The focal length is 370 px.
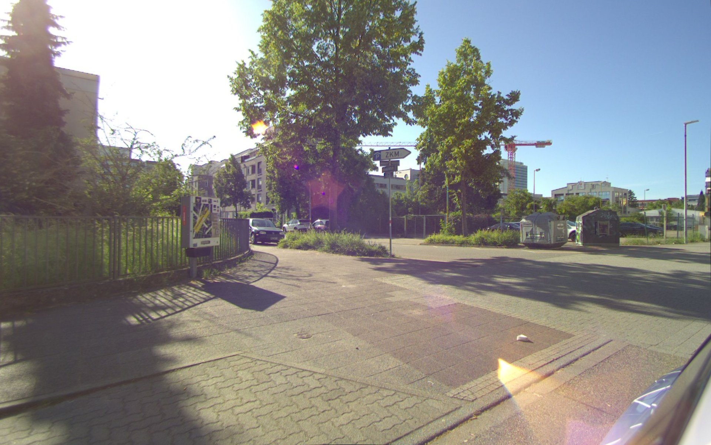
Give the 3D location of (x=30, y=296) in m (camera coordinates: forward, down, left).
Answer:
(5.18, 1.07, 4.51)

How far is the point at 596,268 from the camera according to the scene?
9796 millimetres

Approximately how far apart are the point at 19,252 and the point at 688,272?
14.5 m

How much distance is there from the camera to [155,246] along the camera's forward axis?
8519 millimetres

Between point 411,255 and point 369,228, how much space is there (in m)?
26.8

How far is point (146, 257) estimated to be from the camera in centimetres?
680

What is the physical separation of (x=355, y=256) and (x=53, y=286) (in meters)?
8.01

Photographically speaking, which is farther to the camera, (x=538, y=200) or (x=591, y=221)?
(x=538, y=200)

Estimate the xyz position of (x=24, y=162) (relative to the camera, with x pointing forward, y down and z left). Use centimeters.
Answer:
(1171, -169, 1038)

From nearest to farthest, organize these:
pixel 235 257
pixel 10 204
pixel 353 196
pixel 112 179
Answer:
pixel 235 257 → pixel 112 179 → pixel 10 204 → pixel 353 196

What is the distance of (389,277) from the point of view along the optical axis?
8.15 meters

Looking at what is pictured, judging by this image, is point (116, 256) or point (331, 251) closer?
point (116, 256)

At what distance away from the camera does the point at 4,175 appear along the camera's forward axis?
11.2 metres

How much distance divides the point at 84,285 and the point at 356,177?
1275 inches

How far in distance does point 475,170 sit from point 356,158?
20429 mm

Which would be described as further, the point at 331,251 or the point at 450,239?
the point at 450,239

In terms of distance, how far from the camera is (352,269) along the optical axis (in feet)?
30.4

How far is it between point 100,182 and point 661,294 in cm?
1293

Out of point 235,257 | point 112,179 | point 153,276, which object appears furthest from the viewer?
point 112,179

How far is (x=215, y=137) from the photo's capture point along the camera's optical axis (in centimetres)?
1206

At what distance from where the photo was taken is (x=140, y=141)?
10554 mm

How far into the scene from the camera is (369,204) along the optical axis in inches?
1637

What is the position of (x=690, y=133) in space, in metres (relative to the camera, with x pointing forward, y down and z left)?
(21.06, -4.67, -19.48)
